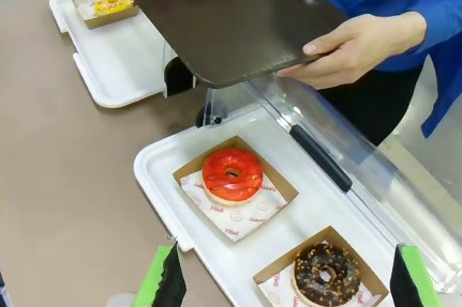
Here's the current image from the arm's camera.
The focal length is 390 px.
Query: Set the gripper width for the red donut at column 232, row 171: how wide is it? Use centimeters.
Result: About 8.6 centimeters across.
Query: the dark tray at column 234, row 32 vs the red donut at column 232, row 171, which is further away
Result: The red donut, I'd say.
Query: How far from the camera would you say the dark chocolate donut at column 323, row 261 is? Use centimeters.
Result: I'd say 50.7 centimeters.
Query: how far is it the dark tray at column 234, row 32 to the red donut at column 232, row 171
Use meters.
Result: Straight line: 0.202 meters.
